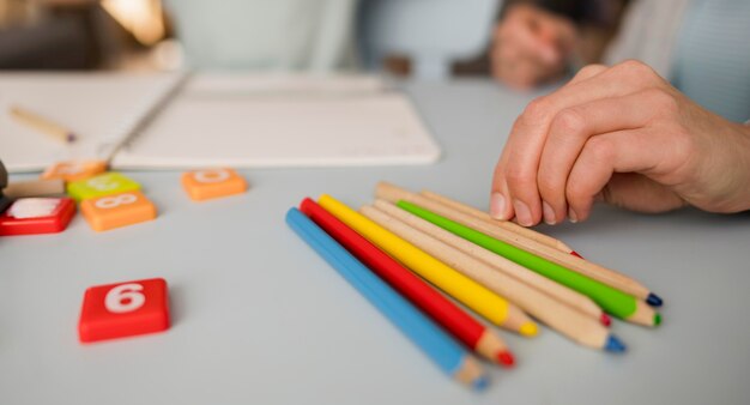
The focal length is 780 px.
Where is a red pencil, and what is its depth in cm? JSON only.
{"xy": [412, 286], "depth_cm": 32.0}
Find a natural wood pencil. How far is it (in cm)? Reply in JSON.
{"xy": [524, 242], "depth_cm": 35.5}
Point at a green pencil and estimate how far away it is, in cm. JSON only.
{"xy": [550, 270], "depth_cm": 33.0}
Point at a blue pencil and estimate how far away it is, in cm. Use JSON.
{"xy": [392, 304], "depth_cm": 31.5}
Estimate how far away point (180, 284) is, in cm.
35.3
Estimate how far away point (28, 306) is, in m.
0.336
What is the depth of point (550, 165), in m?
0.373
